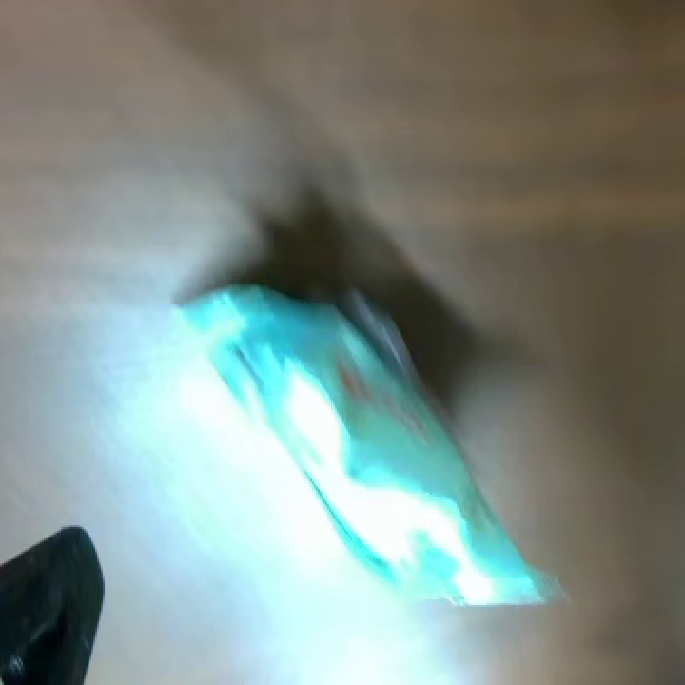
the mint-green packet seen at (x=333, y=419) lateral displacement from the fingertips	left 0.6 in
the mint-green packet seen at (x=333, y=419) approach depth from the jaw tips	2.7 in
